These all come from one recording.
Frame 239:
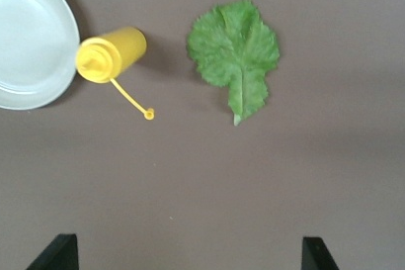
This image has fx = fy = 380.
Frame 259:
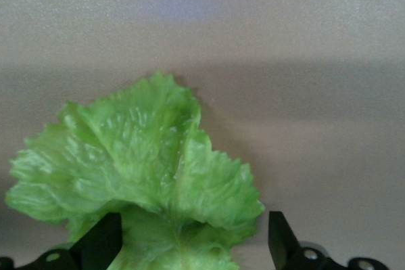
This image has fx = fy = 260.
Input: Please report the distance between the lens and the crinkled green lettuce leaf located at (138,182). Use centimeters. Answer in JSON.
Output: {"value_cm": 12.7}
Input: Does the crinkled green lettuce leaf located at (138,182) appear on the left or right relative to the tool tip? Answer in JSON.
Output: {"value": "left"}
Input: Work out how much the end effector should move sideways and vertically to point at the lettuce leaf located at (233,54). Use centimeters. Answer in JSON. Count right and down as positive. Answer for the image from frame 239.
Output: {"right_cm": 3.4, "down_cm": -8.9}
